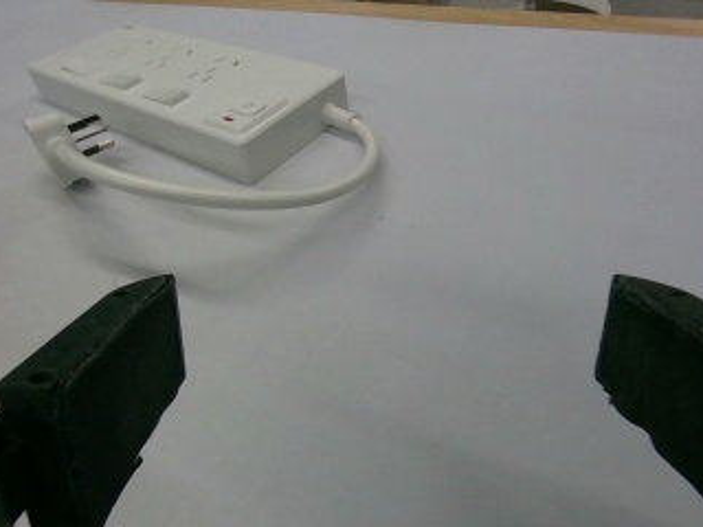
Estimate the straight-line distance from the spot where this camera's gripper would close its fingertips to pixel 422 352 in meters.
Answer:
0.061

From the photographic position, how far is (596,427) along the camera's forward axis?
143 mm

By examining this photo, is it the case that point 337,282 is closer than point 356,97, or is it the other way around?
point 337,282

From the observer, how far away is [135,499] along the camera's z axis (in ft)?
0.453

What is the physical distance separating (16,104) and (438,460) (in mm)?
375

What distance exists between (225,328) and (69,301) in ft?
0.235

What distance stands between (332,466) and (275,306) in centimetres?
6.7

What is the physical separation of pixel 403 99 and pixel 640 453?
22.5cm

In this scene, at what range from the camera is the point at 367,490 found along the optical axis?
0.443ft

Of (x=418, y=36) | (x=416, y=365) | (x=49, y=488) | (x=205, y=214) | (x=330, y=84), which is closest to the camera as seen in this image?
(x=49, y=488)

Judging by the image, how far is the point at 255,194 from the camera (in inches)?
6.92

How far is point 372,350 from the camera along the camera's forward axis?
0.550 ft

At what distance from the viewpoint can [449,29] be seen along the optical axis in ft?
1.200

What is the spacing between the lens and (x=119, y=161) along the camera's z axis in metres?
0.272

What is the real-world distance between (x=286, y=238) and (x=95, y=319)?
0.140 meters

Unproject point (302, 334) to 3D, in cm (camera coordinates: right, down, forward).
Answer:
(-1.8, 2.6, 17.5)

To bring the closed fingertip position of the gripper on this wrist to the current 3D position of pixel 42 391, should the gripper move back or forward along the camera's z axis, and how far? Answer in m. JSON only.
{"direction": "back", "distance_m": 0.055}

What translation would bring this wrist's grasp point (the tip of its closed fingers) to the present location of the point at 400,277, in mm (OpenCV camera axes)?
(12, -1, 78)

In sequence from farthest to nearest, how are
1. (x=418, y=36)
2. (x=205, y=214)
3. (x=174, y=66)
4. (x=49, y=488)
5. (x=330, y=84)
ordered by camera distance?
(x=418, y=36) → (x=174, y=66) → (x=330, y=84) → (x=205, y=214) → (x=49, y=488)

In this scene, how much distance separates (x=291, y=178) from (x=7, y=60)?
1.108 feet

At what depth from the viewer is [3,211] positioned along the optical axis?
0.245 m

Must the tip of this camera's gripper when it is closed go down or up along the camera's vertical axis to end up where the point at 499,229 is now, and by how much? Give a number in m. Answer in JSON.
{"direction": "up", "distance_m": 0.021}

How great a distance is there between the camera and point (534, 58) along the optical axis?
0.318 metres

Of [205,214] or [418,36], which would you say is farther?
[418,36]

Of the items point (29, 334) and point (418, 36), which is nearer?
point (29, 334)

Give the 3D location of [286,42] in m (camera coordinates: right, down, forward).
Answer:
(-0.051, -0.174, 0.375)

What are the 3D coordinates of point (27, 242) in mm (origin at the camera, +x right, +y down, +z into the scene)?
(-155, -10, 226)
